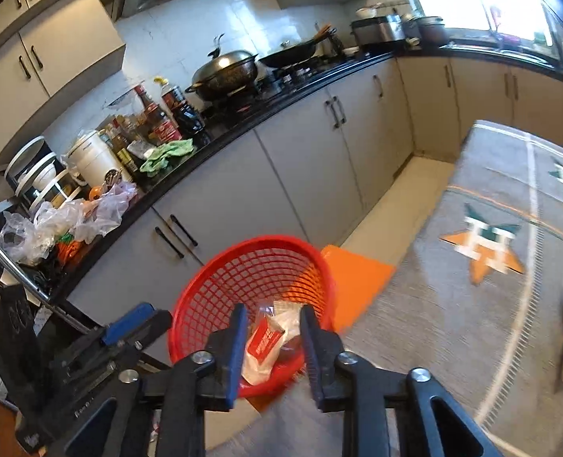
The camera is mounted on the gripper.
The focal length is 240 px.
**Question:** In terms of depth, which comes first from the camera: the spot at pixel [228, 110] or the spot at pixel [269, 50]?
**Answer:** Between the spot at pixel [228, 110] and the spot at pixel [269, 50], the lens is nearest to the spot at pixel [228, 110].

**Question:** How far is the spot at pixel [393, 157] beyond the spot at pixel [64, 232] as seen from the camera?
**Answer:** With the spot at pixel [64, 232] set to zero depth, the spot at pixel [393, 157] sits at 80.2cm.

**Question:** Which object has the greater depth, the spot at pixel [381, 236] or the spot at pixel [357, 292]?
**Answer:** Depth comparison of the spot at pixel [381, 236] and the spot at pixel [357, 292]: the farther is the spot at pixel [381, 236].

